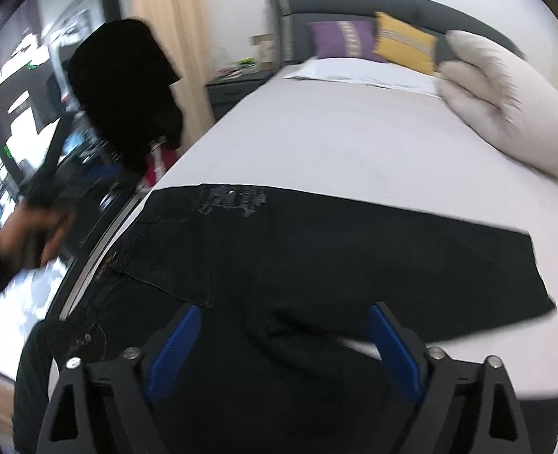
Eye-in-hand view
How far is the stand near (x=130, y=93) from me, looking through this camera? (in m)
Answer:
Roughly 0.823 meters from the viewpoint.
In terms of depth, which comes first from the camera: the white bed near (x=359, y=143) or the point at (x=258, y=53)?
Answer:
the white bed near (x=359, y=143)
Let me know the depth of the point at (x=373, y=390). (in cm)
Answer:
Roughly 18.5 centimeters.
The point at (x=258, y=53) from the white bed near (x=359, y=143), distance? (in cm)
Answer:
~139.2 centimeters
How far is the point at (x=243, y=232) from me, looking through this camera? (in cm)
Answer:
I'd say 34.7 centimeters.
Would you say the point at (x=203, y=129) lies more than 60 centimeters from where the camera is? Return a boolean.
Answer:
True
